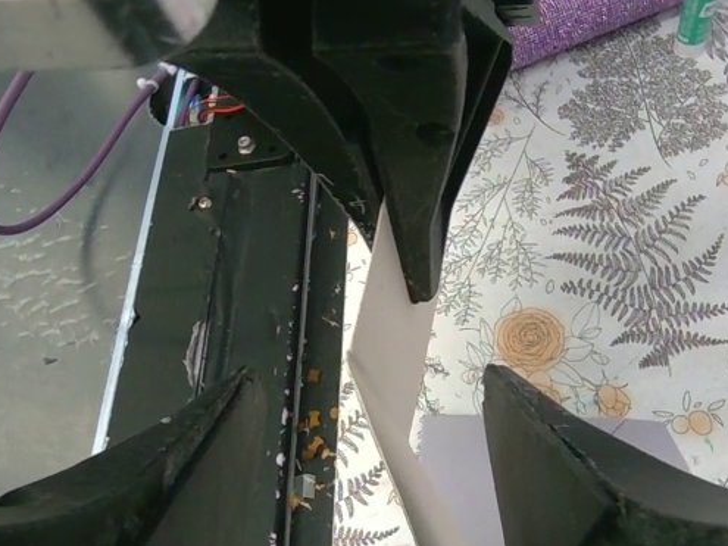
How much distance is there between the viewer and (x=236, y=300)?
430mm

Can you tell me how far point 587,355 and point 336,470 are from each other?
15.7 centimetres

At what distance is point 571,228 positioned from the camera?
1.300ft

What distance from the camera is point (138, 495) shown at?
0.248ft

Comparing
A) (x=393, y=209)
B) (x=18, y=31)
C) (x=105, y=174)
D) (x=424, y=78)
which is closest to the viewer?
(x=18, y=31)

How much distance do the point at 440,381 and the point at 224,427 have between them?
0.882 ft

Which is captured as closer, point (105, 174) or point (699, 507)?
point (699, 507)

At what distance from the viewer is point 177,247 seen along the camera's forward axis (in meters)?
0.462

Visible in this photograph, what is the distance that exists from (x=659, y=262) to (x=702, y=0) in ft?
0.564

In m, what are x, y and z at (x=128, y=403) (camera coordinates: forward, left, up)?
(0.408, 0.152, -0.085)

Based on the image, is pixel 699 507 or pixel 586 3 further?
pixel 586 3

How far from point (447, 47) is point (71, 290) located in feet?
1.430

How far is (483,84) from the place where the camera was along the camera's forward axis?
16.6cm

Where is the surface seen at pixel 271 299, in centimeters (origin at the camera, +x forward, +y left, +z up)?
(42.4, 6.1, -1.8)

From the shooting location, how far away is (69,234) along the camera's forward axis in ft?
1.632

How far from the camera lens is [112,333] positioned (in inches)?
17.34

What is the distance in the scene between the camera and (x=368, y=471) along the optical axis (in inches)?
13.92

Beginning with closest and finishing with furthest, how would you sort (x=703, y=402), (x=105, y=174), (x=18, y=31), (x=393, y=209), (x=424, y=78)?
1. (x=18, y=31)
2. (x=424, y=78)
3. (x=393, y=209)
4. (x=703, y=402)
5. (x=105, y=174)

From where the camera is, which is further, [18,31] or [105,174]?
[105,174]

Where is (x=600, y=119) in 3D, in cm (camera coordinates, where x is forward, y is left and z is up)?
(43.1, -16.0, 10.3)

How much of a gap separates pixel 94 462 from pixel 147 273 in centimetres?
38.9

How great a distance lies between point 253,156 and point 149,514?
428 millimetres

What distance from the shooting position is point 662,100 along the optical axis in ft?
1.397
